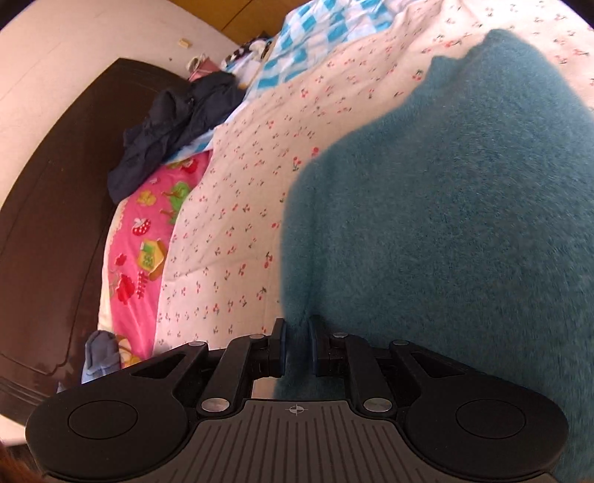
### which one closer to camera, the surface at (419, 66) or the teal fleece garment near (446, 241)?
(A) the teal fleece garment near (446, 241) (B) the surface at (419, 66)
(A) the teal fleece garment near (446, 241)

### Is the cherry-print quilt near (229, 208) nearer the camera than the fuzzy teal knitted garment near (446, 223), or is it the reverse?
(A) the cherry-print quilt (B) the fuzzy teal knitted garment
(B) the fuzzy teal knitted garment

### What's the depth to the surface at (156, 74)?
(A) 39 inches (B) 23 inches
(A) 39 inches

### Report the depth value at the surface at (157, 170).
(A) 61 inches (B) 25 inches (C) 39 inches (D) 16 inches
(B) 25 inches

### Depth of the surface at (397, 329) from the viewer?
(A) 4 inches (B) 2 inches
(A) 4 inches

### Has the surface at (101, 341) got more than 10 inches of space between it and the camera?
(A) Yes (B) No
(A) Yes

